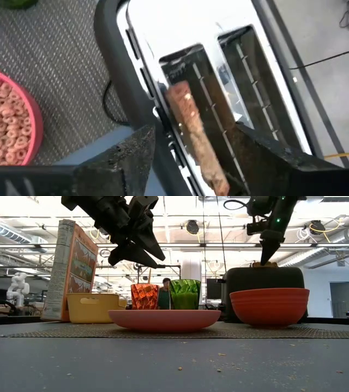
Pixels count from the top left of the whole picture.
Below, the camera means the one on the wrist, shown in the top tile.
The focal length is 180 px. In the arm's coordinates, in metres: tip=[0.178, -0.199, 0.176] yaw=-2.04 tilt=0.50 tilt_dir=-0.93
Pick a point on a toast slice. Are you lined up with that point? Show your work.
Toast slice: pixel (194, 130)
Where the gripper would land: (189, 127)
Error right in the image: about 0.003 m
Error up in the image: about -0.002 m
Image right, in the arm's axes = (cos(yaw), sin(yaw)) = (cos(-2.04), sin(-2.04)) = (-0.452, -0.892)
Image up, in the arm's axes = (-sin(yaw), cos(yaw)) = (0.892, -0.452)
Move = error right * image right + error up * image up = 0.003 * (-0.452, -0.892) + (-0.002) * (0.892, -0.452) = (-0.003, -0.002) m
New position = tip + move = (0.178, -0.199) + (-0.003, -0.002) = (0.175, -0.201) m
Length of the move = sqrt((-0.003)^2 + (-0.002)^2) = 0.004 m
Lined up (within 0.02 m)? 0.004 < 0.02, so yes
